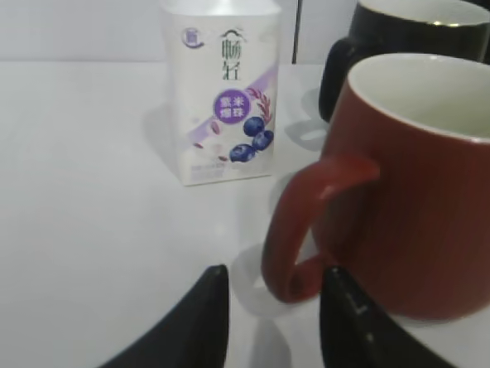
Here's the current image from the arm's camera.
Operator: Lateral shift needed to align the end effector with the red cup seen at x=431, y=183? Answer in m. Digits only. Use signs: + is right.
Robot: 0.048
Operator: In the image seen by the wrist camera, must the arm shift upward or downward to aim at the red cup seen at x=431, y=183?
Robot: up
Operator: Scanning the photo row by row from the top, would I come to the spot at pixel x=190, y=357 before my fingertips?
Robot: no
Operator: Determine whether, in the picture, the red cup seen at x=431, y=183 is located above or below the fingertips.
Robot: above
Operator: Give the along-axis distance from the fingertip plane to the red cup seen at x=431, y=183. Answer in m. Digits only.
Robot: 0.019
